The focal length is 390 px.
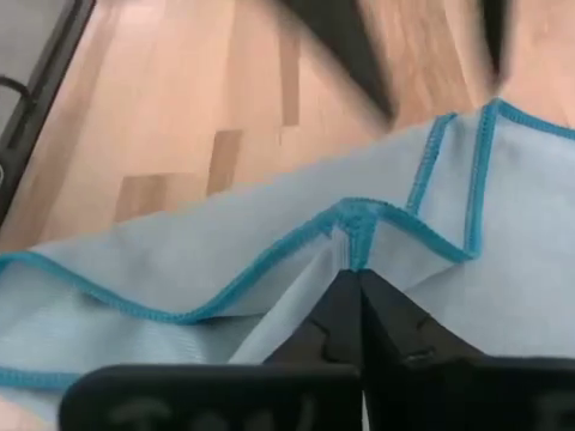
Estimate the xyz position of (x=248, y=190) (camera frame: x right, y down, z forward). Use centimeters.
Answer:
(-1.8, -1.1, 18.3)

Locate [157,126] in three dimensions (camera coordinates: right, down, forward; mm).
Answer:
(-69, -48, 212)

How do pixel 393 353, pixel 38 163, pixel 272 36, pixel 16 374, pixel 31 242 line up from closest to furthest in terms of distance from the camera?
1. pixel 393 353
2. pixel 16 374
3. pixel 31 242
4. pixel 38 163
5. pixel 272 36

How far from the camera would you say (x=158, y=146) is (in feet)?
0.673

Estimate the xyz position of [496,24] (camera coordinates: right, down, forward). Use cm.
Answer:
(5.6, -5.1, 10.1)

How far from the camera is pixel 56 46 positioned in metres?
0.257

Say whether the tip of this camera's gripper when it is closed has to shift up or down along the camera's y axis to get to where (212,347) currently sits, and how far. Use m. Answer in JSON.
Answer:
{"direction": "down", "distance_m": 0.032}

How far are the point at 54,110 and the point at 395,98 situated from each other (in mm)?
191

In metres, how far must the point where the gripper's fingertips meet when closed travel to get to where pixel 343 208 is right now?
0.065

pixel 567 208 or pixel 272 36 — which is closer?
pixel 567 208

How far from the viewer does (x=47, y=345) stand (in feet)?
0.515

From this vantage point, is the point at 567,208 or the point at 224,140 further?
the point at 224,140

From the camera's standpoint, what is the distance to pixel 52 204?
0.640 ft

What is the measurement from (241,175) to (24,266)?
101 mm

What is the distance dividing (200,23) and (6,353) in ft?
0.685

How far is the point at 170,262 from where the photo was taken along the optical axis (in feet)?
0.555

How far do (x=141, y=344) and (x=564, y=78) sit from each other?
24.1 cm

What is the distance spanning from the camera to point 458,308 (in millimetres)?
145

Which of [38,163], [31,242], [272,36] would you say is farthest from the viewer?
[272,36]

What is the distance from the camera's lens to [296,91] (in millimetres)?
213

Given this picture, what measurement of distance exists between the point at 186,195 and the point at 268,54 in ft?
0.338

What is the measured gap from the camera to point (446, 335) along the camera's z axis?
0.066 meters

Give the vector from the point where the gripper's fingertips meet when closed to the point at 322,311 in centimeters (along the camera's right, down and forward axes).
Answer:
(-1.1, 0.0, -3.1)

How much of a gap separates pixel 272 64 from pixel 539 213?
0.160m

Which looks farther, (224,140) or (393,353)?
(224,140)

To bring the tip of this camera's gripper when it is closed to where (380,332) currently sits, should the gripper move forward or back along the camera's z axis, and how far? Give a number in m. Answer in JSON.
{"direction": "back", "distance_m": 0.035}

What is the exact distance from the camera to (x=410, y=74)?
21.0cm
